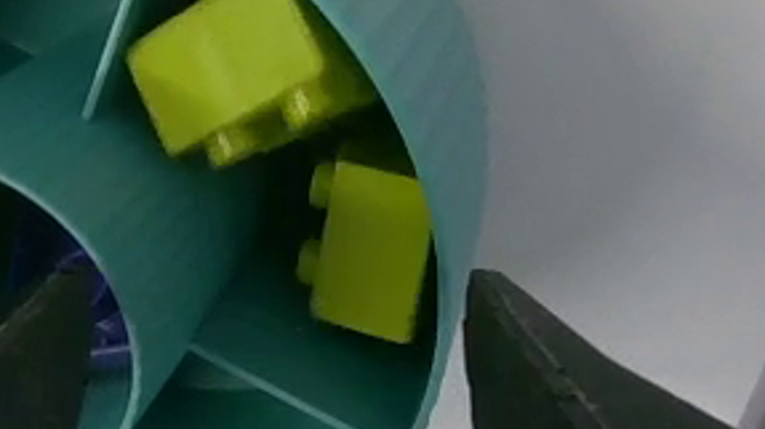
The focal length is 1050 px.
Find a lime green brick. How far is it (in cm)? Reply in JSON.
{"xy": [243, 73], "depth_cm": 16.4}
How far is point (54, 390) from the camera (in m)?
0.133
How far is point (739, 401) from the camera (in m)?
0.265
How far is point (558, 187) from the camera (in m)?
0.255
